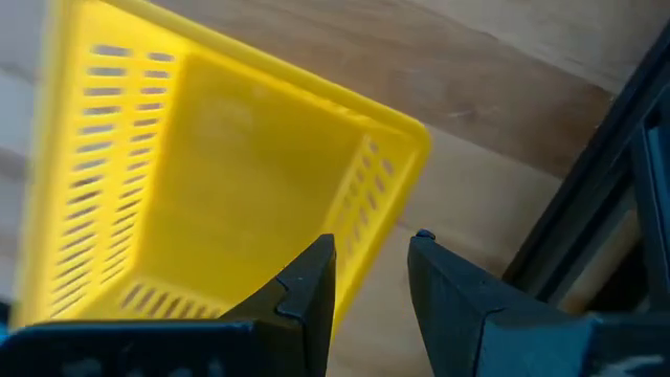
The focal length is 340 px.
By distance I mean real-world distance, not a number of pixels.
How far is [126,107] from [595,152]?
216 mm

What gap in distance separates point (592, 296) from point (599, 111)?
10.5 centimetres

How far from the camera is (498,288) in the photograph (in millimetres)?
69

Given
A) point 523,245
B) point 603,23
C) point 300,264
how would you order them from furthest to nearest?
point 523,245 → point 603,23 → point 300,264

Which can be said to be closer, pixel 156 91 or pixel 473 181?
pixel 156 91

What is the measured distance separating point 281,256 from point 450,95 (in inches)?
4.86

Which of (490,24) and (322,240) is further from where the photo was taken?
(490,24)

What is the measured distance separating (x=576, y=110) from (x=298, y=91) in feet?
0.437

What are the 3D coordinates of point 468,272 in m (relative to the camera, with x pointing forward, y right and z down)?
(0.076, 0.029, 0.019)

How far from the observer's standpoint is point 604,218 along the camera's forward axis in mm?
170

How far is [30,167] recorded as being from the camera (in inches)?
7.02

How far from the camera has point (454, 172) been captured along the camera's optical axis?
174 millimetres

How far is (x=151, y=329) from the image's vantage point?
0.111 feet

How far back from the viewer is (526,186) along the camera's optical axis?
176mm

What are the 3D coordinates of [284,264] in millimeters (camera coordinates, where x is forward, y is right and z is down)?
(195, -32, 43)

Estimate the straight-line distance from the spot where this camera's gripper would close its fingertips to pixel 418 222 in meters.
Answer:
0.082

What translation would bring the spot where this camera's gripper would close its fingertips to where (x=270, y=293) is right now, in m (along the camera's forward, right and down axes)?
(-0.043, -0.024, 0.002)

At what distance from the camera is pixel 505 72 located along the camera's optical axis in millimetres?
156

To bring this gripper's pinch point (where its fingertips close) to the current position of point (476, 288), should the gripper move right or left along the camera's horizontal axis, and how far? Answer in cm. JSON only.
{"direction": "right", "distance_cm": 1.7}

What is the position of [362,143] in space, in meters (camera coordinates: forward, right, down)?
(0.168, 0.011, -0.023)

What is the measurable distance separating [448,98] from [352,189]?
2.50 inches

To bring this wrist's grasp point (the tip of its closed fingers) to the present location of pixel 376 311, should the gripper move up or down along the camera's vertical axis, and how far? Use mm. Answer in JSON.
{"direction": "down", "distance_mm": 56}

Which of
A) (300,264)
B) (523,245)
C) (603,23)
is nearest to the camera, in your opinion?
(300,264)

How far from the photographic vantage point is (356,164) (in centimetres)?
17.1

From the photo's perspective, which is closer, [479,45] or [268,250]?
[479,45]

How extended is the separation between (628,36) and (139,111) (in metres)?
0.221

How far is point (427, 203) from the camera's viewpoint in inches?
7.12
